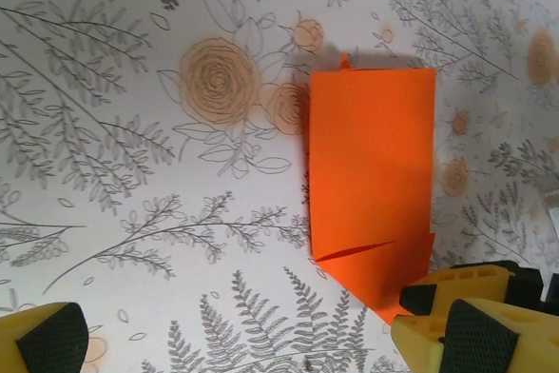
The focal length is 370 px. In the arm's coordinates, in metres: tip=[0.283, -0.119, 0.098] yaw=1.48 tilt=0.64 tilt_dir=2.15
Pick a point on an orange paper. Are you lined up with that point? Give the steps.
Orange paper: pixel (372, 117)
Spot straight below the gripper: (169, 247)
Offset right in the image ≈ 0.114 m
Offset up in the image ≈ 0.061 m
Image right, in the arm's axes = (cos(yaw), sin(yaw)) = (cos(1.48), sin(1.48)) = (0.091, 0.996)
Image up, in the arm's axes = (-sin(yaw), cos(yaw)) = (-0.996, 0.091)
Move = offset right * image right + offset up * image up = 0.114 * (0.091, 0.996) + 0.061 * (-0.996, 0.091) = (-0.050, 0.119) m
Goal = tip + move = (0.283, -0.119) + (-0.050, 0.119) = (0.233, 0.000) m
Length of the move = sqrt((-0.050)^2 + 0.119^2) = 0.129 m
Lined up (within 0.02 m)? 0.129 >= 0.02, so no
